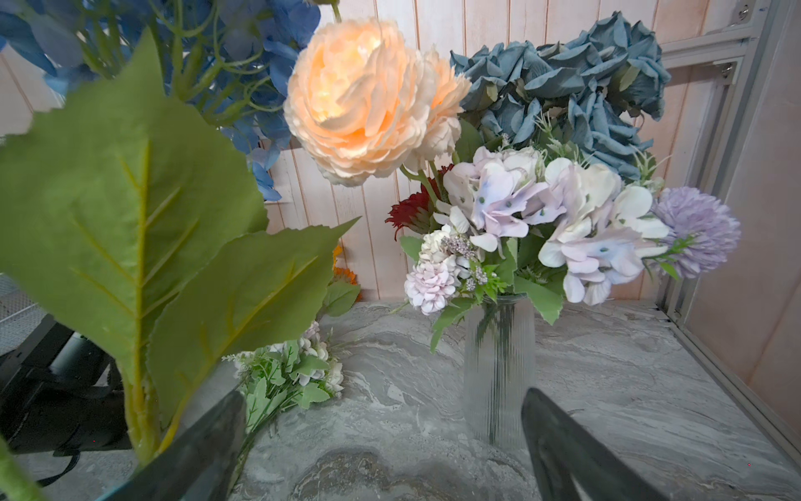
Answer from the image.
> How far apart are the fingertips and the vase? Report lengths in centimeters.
25.5
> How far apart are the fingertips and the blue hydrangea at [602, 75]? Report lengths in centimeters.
28.5
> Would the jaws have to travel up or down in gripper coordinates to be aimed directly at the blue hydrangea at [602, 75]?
up
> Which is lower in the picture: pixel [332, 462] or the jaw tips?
pixel [332, 462]
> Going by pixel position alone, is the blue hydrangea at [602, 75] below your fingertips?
no
